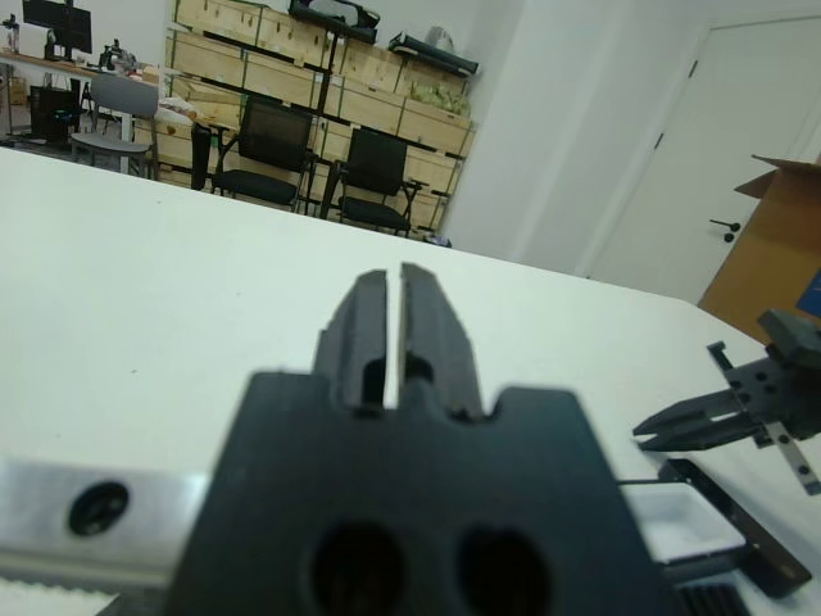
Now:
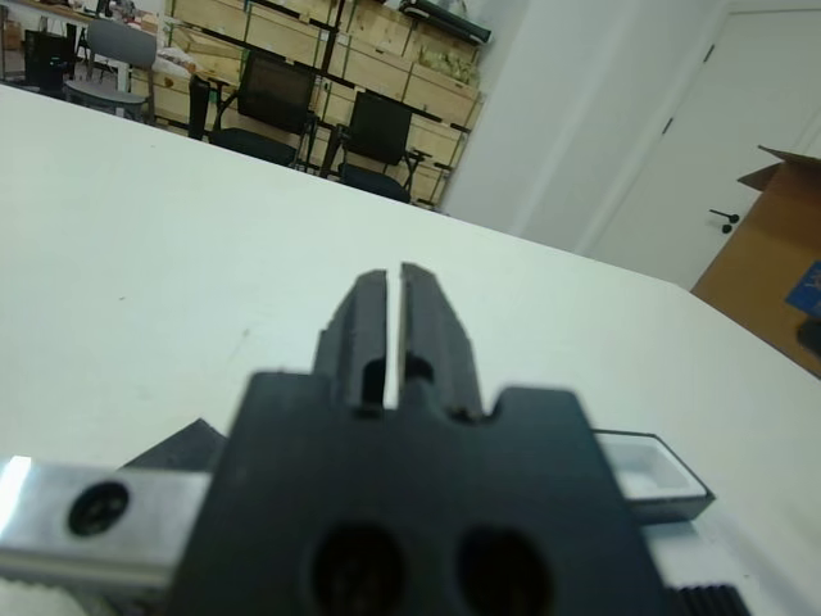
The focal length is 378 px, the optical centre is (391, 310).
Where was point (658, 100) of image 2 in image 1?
[647, 117]
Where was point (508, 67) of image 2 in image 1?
[497, 96]
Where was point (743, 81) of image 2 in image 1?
[730, 93]
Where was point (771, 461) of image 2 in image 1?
[805, 490]
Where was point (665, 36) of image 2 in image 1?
[648, 56]
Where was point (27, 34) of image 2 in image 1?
[32, 89]
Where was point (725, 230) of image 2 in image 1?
[727, 239]
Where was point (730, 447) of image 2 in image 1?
[762, 479]
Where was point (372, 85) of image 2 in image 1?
[367, 121]
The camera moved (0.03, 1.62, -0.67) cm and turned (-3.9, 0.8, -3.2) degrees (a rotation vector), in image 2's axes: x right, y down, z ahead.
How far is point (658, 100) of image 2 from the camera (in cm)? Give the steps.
Same point in image 1: (647, 117)
Lens distortion: small
With the camera's turn undone = (647, 117) rotated by (3.9, -0.8, 3.2) degrees = (660, 101)
Disparity in x = 660 - 658 = 2 px, too small to triangulate
Depth ≈ 279.2 cm
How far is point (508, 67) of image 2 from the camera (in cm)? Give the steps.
Same point in image 1: (497, 96)
Lens distortion: small
With the camera's turn undone = (497, 96) rotated by (3.9, -0.8, 3.2) degrees = (509, 68)
Disparity in x = 509 - 508 = 1 px, too small to triangulate
Depth ≈ 282.3 cm
